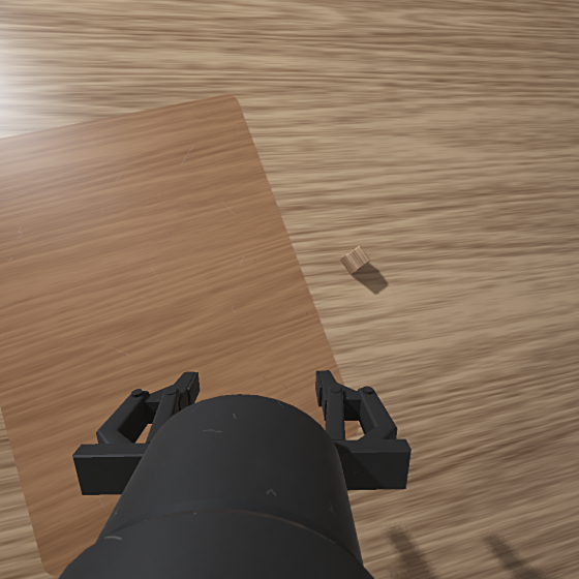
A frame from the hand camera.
What distance is there between the block at pixel (x=355, y=260) and the spot at (x=383, y=372)?
Answer:
About 11.0 cm, straight-line.
The spot at (x=89, y=294) is how far from the camera?
Answer:
Roughly 25.9 cm from the viewpoint.
Where along the depth axis is the block at pixel (x=355, y=260), counting from the camera?
Answer:
Maybe 28.5 cm.
Give me the range from the camera to the spot at (x=450, y=316).
Answer:
31.2 cm, roughly.
I'd like to know the distance between the spot at (x=450, y=316) and the spot at (x=551, y=290).
Answer:
About 13.0 cm.
I want the depth gap: how far behind the spot at (x=134, y=111) is the spot at (x=551, y=290)?
Answer:
Depth difference is 4.6 cm.
I want to know how far the spot at (x=442, y=336) is from the camera.
Answer:
It's roughly 30.7 cm from the lens.
How much distance separates the camera from the spot at (x=519, y=360)?
Answer:
Depth: 31.7 cm.
